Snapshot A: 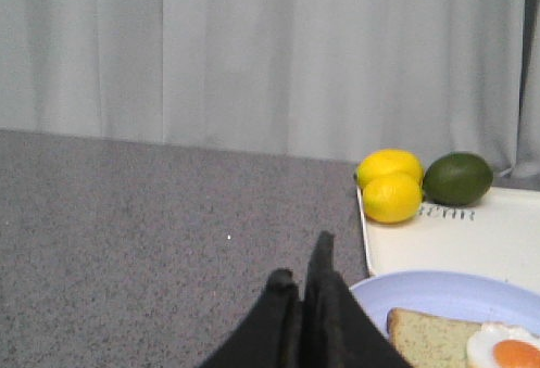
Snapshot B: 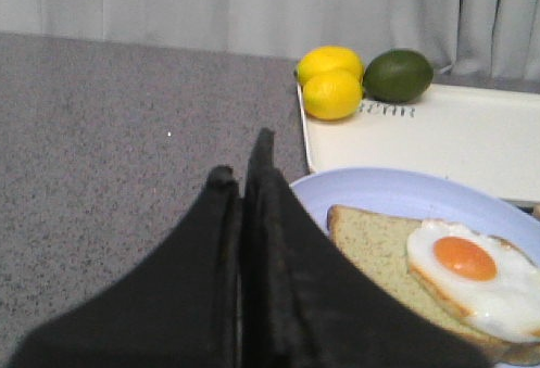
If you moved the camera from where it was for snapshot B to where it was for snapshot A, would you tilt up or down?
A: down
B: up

B

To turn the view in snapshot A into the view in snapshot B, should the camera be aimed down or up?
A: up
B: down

B

